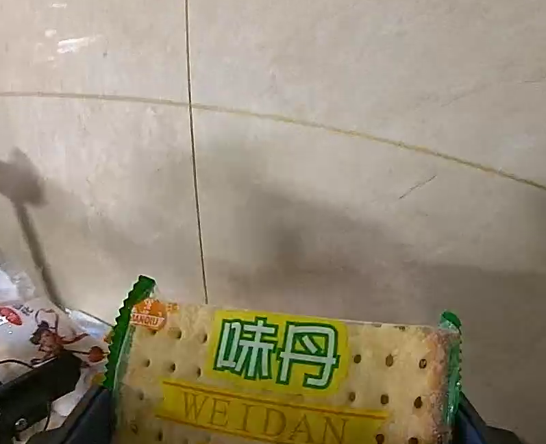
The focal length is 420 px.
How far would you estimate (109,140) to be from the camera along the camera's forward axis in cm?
37.4

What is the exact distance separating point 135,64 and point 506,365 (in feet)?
1.32

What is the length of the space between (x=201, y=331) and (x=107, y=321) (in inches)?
20.07

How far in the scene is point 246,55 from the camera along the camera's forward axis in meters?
0.28

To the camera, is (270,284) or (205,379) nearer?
(205,379)

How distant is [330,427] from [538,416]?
370 millimetres

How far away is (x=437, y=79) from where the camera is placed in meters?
0.23

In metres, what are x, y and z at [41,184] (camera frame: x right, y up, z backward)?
(-0.278, 0.052, -0.458)

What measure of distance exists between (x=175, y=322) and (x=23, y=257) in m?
0.60

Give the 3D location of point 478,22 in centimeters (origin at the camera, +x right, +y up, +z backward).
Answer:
(11.7, 11.9, -20.7)

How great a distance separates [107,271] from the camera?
0.49m

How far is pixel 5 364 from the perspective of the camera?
139mm

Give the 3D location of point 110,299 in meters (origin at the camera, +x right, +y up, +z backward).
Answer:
(-0.213, -0.098, -0.521)

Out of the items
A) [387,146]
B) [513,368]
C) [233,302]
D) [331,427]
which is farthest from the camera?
[233,302]

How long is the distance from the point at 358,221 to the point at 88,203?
0.966 feet

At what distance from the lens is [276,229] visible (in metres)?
0.35

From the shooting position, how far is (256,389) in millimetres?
94

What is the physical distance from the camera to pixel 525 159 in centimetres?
23.3

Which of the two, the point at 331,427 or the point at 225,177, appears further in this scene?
the point at 225,177

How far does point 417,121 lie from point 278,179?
0.11 metres

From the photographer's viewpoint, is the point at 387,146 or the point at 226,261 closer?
the point at 387,146

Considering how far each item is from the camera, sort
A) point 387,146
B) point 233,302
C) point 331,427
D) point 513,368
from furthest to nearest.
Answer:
point 233,302 → point 513,368 → point 387,146 → point 331,427

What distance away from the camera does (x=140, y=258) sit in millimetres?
445
